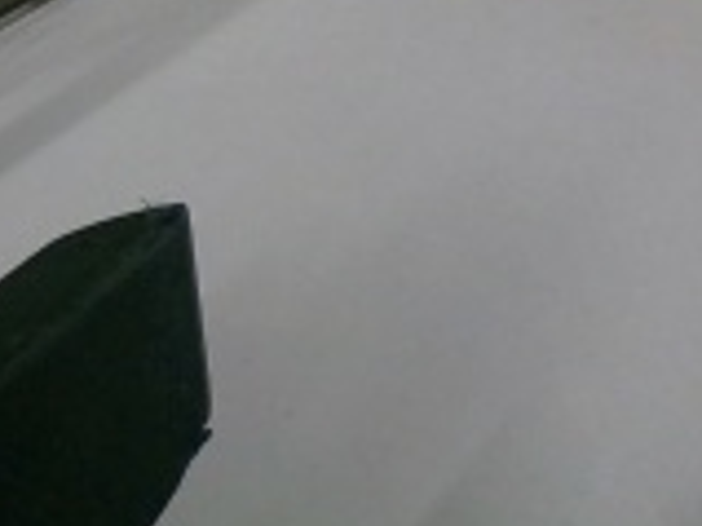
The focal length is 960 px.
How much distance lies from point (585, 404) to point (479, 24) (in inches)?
3.48

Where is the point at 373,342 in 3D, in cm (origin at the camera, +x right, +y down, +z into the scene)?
(0.4, 1.2, 15.6)

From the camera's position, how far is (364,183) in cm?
17.5

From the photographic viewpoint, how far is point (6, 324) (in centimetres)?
7.3

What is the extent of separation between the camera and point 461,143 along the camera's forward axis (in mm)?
179

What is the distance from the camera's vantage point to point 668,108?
0.181 metres

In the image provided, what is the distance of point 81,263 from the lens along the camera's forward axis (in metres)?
0.080

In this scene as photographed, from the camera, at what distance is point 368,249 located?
167 mm

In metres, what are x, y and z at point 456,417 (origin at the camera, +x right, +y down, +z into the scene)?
(0.017, 0.023, 0.148)

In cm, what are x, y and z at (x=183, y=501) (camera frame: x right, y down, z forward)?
(-2.2, 3.3, 14.4)

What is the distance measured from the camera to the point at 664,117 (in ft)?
0.591

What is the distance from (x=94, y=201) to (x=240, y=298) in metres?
0.033

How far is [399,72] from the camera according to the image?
19.1cm

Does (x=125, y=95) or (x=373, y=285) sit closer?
(x=373, y=285)

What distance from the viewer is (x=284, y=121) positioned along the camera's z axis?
0.184 m

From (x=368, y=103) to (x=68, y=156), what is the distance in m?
0.054

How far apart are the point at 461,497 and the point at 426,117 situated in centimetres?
7.5

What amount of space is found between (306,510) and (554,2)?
119 mm
